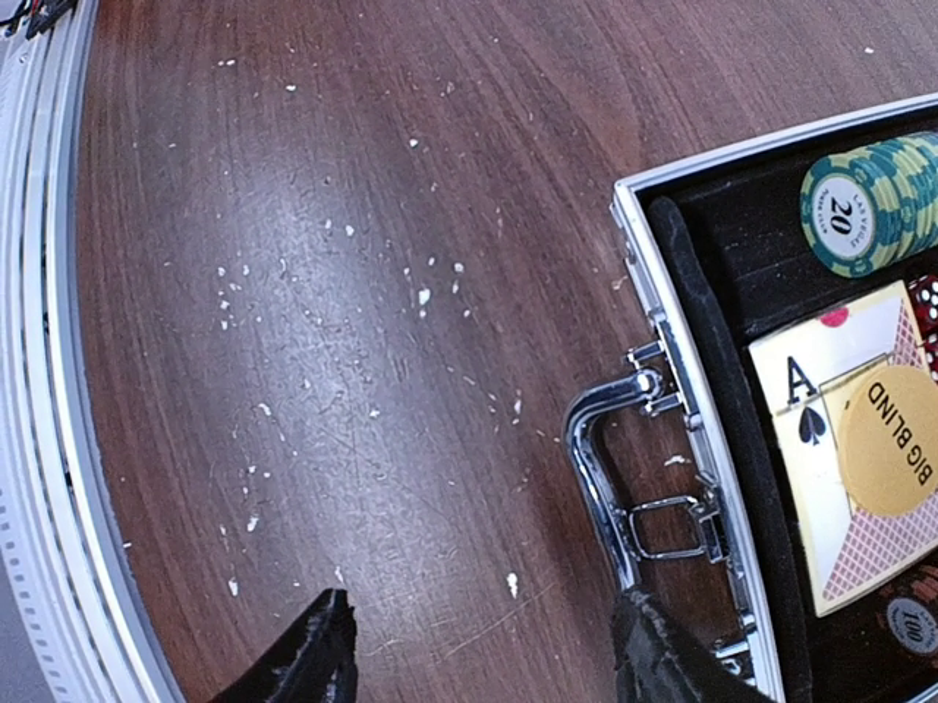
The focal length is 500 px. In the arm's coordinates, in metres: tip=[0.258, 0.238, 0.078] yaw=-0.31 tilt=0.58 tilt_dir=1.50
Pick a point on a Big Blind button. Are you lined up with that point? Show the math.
Big Blind button: at (890, 441)
Where the gripper would land: (514, 539)
Offset right in the picture: about 0.118 m
Offset up in the picture: about 0.027 m
Picture right, in the arm's axes = (cos(yaw), sin(yaw)) = (cos(-0.31), sin(-0.31)) = (0.952, -0.305)
Picture up, in the arm's axes = (-sin(yaw), cos(yaw)) = (0.305, 0.952)
Move = offset right * picture right + offset up * picture up = 0.118 * (0.952, -0.305) + 0.027 * (0.305, 0.952) = (0.121, -0.010) m
New position = tip + move = (0.258, 0.238) + (0.121, -0.010) = (0.379, 0.228) m
Length of the move = sqrt(0.121^2 + (-0.010)^2) = 0.121 m
Lined up (within 0.02 m)? 0.121 >= 0.02, so no
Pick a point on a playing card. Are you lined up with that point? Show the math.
Playing card: at (815, 469)
Where the gripper would land: (514, 539)
Offset right in the picture: about 0.093 m
Offset up in the picture: about 0.022 m
Picture right, in the arm's axes = (cos(yaw), sin(yaw)) = (cos(-0.31), sin(-0.31)) = (0.952, -0.305)
Picture up, in the arm's axes = (-sin(yaw), cos(yaw)) = (0.305, 0.952)
Move = offset right * picture right + offset up * picture up = 0.093 * (0.952, -0.305) + 0.022 * (0.305, 0.952) = (0.095, -0.007) m
New position = tip + move = (0.258, 0.238) + (0.095, -0.007) = (0.353, 0.231) m
Length of the move = sqrt(0.095^2 + (-0.007)^2) = 0.095 m
Lined up (within 0.02 m)? 0.095 >= 0.02, so no
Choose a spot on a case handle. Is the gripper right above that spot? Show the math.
Case handle: at (601, 472)
Where the gripper would land: (514, 539)
Offset right in the picture: about 0.028 m
Offset up in the picture: about 0.024 m
Picture right, in the arm's axes = (cos(yaw), sin(yaw)) = (cos(-0.31), sin(-0.31)) = (0.952, -0.305)
Picture up, in the arm's axes = (-sin(yaw), cos(yaw)) = (0.305, 0.952)
Move = offset right * picture right + offset up * picture up = 0.028 * (0.952, -0.305) + 0.024 * (0.305, 0.952) = (0.034, 0.014) m
New position = tip + move = (0.258, 0.238) + (0.034, 0.014) = (0.292, 0.252) m
Length of the move = sqrt(0.034^2 + 0.014^2) = 0.037 m
Lined up (within 0.02 m)? 0.037 >= 0.02, so no
